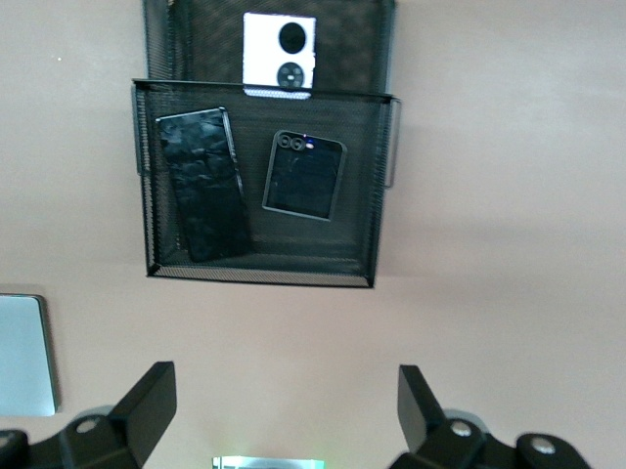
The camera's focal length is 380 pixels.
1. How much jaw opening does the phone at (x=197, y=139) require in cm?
7.1cm
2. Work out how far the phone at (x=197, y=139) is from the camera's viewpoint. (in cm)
38.9cm
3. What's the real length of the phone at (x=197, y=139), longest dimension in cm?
15.6cm
